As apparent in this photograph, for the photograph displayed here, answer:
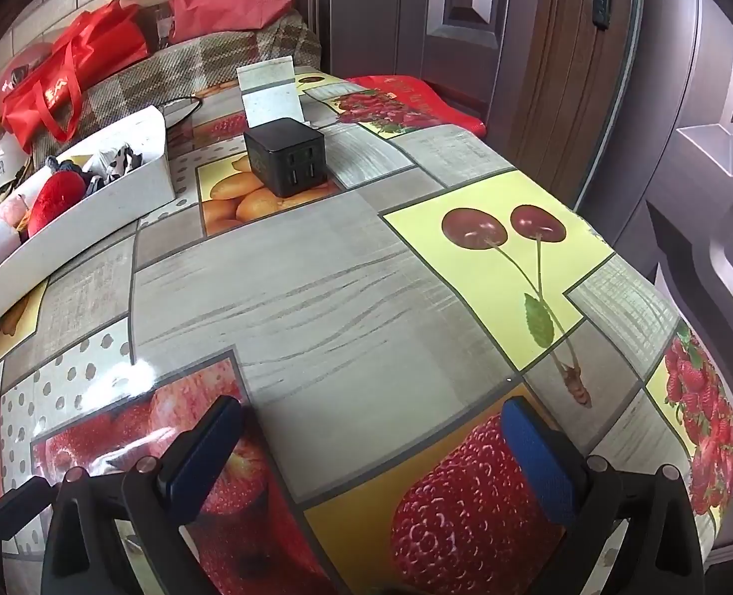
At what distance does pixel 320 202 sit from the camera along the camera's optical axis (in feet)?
0.625

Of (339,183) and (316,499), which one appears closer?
(316,499)

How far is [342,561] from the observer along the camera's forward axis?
0.073 metres

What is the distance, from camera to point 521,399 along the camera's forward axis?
0.097 m

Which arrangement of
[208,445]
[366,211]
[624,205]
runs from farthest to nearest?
[624,205]
[366,211]
[208,445]

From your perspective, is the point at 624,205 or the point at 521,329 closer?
the point at 521,329

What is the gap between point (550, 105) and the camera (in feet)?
0.798

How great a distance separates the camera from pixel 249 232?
0.173 m

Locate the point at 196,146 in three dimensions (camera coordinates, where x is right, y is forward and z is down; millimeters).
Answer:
(-183, 266, -164)

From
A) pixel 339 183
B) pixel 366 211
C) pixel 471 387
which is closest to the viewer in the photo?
pixel 471 387

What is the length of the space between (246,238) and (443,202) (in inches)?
4.83

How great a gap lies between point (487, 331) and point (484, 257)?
4.6cm

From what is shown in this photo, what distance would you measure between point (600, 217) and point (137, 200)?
49.7 centimetres

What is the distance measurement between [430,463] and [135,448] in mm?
122

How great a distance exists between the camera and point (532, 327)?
12.7 cm

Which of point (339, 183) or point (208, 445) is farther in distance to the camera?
point (339, 183)

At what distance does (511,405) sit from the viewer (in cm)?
9.5

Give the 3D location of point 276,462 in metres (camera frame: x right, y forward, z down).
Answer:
(-0.033, 0.096, 0.059)

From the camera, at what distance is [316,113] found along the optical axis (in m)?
0.289

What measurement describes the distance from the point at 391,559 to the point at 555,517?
0.054 metres

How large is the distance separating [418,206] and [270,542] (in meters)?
0.187

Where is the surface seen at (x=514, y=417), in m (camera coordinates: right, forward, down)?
(0.051, 0.092, 0.041)

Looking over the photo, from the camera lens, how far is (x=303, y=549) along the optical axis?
76 mm
